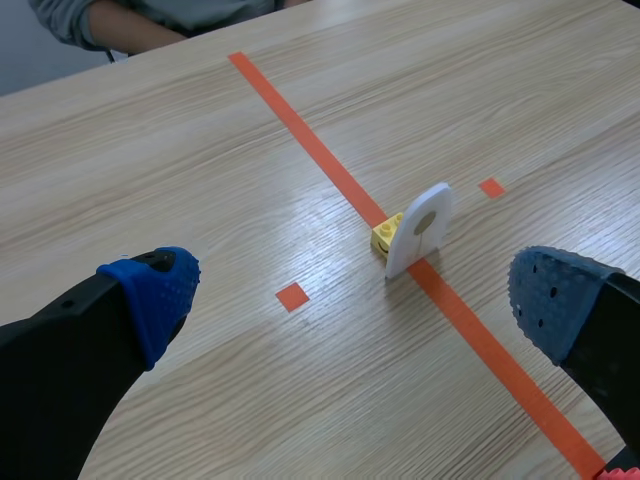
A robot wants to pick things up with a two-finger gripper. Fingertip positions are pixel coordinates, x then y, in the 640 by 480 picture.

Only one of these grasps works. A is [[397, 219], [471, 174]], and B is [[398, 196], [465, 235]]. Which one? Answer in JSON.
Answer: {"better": "B", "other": "slips"}

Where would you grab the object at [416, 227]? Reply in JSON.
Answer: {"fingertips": [[377, 238], [462, 208]]}

